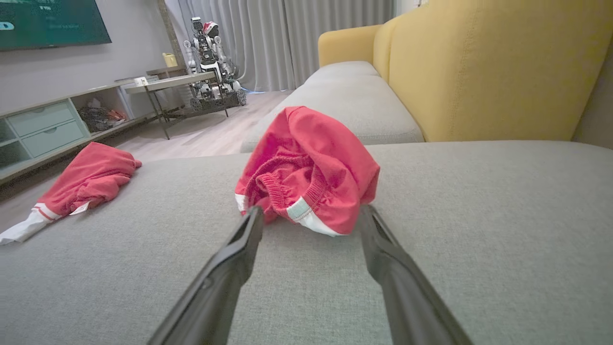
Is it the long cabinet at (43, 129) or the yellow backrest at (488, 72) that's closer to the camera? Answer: The yellow backrest
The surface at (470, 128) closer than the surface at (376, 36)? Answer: Yes
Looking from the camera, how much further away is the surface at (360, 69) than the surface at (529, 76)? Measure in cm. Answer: Roughly 134.7 centimeters
